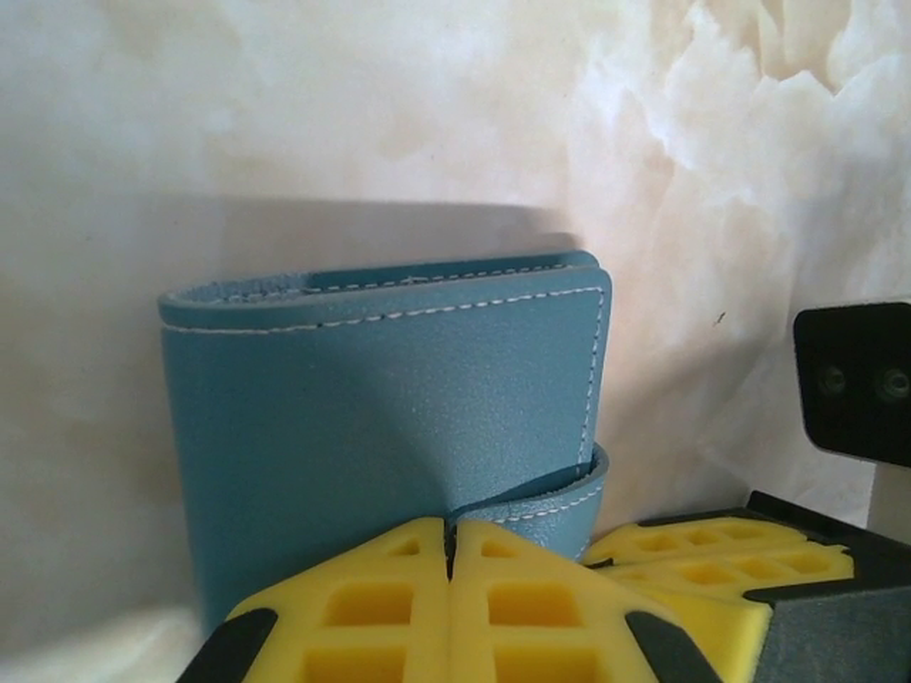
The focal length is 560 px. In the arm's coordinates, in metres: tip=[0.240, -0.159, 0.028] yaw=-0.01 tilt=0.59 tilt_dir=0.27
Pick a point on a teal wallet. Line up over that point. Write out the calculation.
Teal wallet: at (349, 404)
Where the gripper would land: (399, 499)
Error right in the picture ≈ -0.016 m
Error up in the picture ≈ 0.029 m
Picture right, in the arm's axes = (cos(yaw), sin(yaw)) = (cos(-0.01), sin(-0.01)) = (1.000, -0.010)
Picture up, in the arm's axes = (-sin(yaw), cos(yaw)) = (0.010, 1.000)
Move = error right × picture right + error up × picture up = -0.016 × (1.000, -0.010) + 0.029 × (0.010, 1.000) = (-0.016, 0.029) m
Goal = tip + move = (0.240, -0.159) + (-0.016, 0.029) = (0.224, -0.130) m
Distance to move = √((-0.016)² + 0.029²) = 0.033 m
Lined up to begin with (within 0.02 m)? 0.033 ≥ 0.02, so no
